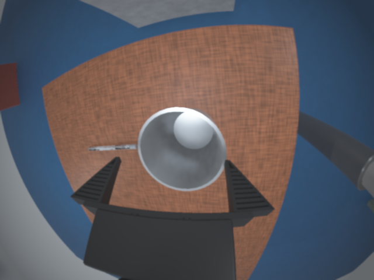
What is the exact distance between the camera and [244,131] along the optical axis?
0.681ft

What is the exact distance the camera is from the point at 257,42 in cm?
16.1

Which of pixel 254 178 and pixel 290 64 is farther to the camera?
pixel 254 178

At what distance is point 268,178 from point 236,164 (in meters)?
0.063

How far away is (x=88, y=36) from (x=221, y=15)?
0.928 m

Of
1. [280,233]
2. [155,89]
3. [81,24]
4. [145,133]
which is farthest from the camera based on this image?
[280,233]

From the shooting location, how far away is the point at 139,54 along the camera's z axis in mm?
198

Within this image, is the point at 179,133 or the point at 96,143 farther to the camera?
the point at 96,143

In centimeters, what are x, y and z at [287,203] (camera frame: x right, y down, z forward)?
(76.4, 48.3, 94.6)

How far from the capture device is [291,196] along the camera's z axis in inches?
36.19

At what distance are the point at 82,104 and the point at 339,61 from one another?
4.117 feet

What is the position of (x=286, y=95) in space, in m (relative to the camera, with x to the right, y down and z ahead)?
(0.135, -0.061, 0.177)

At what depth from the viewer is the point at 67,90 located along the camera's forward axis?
24.7 cm

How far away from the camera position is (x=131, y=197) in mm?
304

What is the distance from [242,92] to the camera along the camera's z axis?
0.190 meters

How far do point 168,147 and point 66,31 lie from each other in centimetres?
150.7

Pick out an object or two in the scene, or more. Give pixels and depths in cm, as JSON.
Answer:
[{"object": "pencil", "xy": [114, 147], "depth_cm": 25.6}, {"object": "cup", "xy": [182, 149], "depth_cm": 22.4}]

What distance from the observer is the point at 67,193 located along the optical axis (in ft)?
5.165
